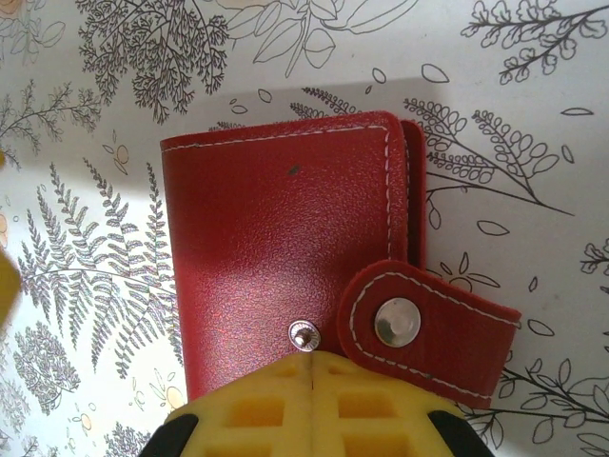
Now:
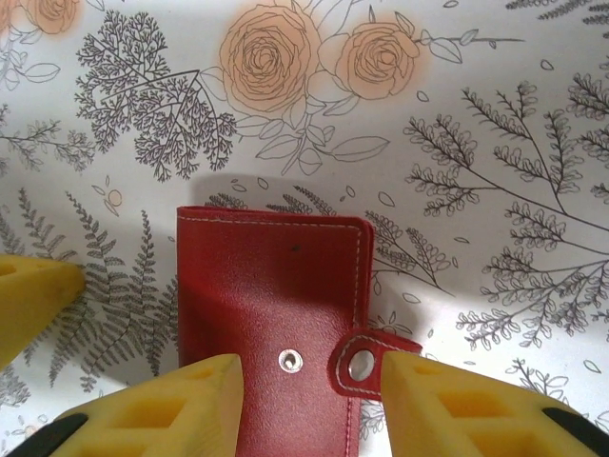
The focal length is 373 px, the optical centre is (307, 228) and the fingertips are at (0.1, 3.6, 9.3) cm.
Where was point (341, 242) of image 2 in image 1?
[359, 152]
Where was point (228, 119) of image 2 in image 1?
[218, 23]
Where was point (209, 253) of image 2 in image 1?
[193, 190]
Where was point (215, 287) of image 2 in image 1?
[204, 237]
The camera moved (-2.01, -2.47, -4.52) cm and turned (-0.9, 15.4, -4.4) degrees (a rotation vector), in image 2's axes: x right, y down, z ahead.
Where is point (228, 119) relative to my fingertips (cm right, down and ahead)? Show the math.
Same point in image 1: (218, 23)
Lens distortion: small
Without the rotation = (218, 23) rotated by (0.9, -15.4, 4.4) degrees = (120, -18)
Parallax in y = -18 - 119 = -137 px
Pixels from centre = -18 - 228 = -246 px
Depth = (focal length * move down - pixels from centre * move ahead) / parallax = (373 * (-2.47) - (-246) * (-4.52)) / (-137) = (-921.31 - 1111.92) / (-137) = -2033.23 / (-137) = 14.8 cm
Right of the camera = (x - centre x) * depth / focal length = (228 - 307) * 14.8 / 373 = -3.1 cm
Down from the camera = (y - centre y) * depth / focal length = (119 - 228) * 14.8 / 373 = -4.3 cm
Offset = (right, down, depth) - fingertips = (-3.1, -4.3, 14.8) - (0.1, 3.6, 9.3) = (-3.2, -7.9, 5.5) cm
Between the fingers? no
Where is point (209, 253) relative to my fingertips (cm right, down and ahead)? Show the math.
Same point in image 1: (193, 190)
Lens distortion: small
Without the rotation = (193, 190) rotated by (0.9, -15.4, 4.4) degrees = (74, 165)
Parallax in x = 74 - 209 = -135 px
Pixels from centre = 74 - 307 = -233 px
Depth = (focal length * move right - pixels from centre * move ahead) / parallax = (373 * (-2.01) - (-233) * (-4.52)) / (-135) = (-749.73 - 1053.16) / (-135) = -1802.89 / (-135) = 13.4 cm
Right of the camera = (x - centre x) * depth / focal length = (209 - 307) * 13.4 / 373 = -3.5 cm
Down from the camera = (y - centre y) * depth / focal length = (253 - 228) * 13.4 / 373 = 0.9 cm
Offset = (right, down, depth) - fingertips = (-3.5, 0.9, 13.4) - (0.1, 3.6, 9.3) = (-3.6, -2.7, 4.1) cm
Between the fingers? no
